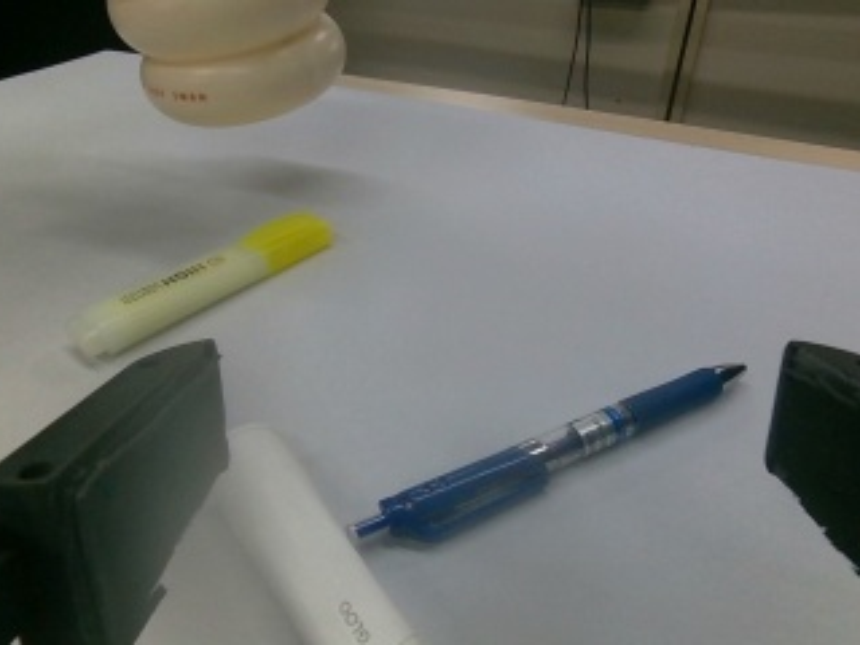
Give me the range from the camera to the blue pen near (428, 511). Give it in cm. 16.2 cm
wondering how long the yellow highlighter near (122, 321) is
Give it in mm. 118 mm
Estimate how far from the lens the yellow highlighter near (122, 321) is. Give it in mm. 226 mm
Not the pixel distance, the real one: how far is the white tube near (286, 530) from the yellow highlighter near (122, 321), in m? 0.124 m
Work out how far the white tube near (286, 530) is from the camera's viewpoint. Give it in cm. 15.2 cm
